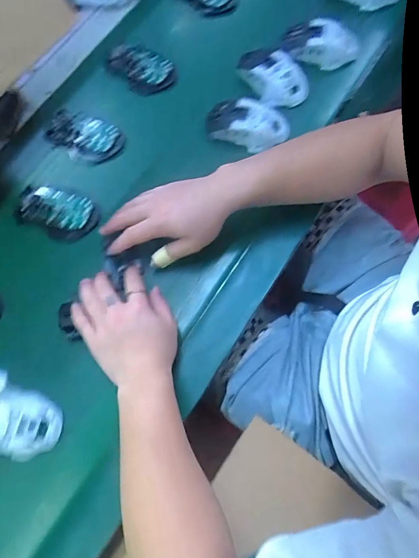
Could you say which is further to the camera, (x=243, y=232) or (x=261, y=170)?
(x=243, y=232)

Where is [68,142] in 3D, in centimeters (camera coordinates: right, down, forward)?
(-20.6, -20.0, 56.6)

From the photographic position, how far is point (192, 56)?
602mm

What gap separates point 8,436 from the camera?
1.391ft

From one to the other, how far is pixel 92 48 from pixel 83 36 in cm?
2.1

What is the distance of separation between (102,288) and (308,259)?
326 millimetres

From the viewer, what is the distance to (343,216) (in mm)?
593

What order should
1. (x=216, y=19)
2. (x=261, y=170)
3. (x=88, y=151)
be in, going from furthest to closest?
(x=216, y=19) → (x=88, y=151) → (x=261, y=170)

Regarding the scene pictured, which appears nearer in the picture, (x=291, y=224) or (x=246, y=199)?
(x=246, y=199)

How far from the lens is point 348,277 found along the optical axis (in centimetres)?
56.2

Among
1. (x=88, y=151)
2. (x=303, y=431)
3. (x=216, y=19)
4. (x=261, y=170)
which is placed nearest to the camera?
(x=261, y=170)

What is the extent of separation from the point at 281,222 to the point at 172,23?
37.6cm

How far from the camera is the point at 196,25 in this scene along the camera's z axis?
0.616 meters

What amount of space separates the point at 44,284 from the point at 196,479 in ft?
1.083

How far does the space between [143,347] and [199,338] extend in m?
0.094

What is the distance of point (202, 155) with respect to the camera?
588 millimetres

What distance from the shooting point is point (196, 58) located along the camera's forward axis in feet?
1.966

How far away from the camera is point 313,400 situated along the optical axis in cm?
52.0

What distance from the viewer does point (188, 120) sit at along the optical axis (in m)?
0.591

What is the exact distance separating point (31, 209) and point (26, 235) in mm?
38

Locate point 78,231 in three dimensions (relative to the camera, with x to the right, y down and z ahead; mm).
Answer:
(-178, -64, 526)

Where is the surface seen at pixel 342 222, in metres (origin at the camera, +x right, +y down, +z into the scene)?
(0.204, -0.086, 0.591)

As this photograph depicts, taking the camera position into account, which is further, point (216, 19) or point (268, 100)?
point (216, 19)
